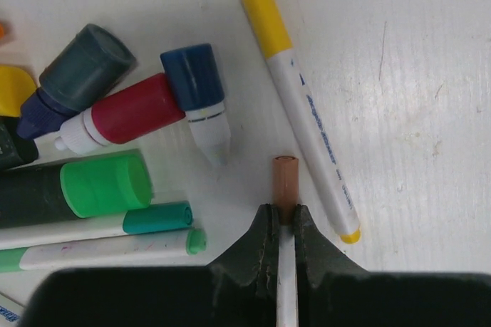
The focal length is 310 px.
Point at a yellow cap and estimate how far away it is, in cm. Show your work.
Position in the image: (9, 83)
Opposite edges: (11, 66), (11, 116)
Span in pixels = 116 - 66 = 50 px
Physical span ≈ 2.0 cm
Depth = focal length · physical span / span in pixels = 310 · 2.0 / 50 = 12.4 cm
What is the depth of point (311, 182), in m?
0.15
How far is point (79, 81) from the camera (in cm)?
12.0
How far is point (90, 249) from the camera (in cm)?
15.1
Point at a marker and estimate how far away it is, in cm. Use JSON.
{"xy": [266, 21], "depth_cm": 12.4}
